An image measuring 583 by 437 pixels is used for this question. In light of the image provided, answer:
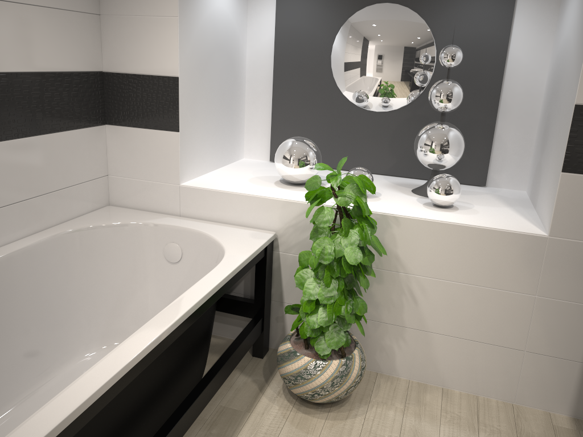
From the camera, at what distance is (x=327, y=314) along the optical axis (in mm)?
2143

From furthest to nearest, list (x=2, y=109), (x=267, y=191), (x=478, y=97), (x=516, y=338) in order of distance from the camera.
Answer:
(x=478, y=97) → (x=267, y=191) → (x=516, y=338) → (x=2, y=109)

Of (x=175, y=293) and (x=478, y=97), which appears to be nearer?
(x=175, y=293)

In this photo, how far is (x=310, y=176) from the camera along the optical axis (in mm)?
2724

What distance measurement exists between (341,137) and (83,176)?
1.53 meters

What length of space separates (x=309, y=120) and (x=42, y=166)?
5.18ft

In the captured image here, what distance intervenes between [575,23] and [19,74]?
2.41m

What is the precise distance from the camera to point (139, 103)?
2.63m

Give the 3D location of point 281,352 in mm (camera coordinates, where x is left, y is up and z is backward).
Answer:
(45, -687, -2301)

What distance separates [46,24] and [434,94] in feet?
6.15

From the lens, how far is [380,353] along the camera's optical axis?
8.35 feet

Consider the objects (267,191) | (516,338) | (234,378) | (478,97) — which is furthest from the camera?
(478,97)

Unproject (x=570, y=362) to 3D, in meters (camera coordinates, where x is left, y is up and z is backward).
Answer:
(-1.25, -0.72, -2.26)

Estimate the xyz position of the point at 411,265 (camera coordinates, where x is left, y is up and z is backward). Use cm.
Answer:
(-57, -30, -238)

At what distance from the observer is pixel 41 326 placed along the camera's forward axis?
230 centimetres

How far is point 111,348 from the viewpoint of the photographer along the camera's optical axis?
2602 mm

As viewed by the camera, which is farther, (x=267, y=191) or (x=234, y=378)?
(x=267, y=191)

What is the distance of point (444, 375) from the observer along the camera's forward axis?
2.46 metres

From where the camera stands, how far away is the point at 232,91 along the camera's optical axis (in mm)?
3139

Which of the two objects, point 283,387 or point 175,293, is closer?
point 283,387

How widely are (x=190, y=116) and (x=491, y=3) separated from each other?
1737 mm

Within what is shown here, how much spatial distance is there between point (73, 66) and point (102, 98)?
26 cm

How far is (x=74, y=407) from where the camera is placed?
1229 millimetres
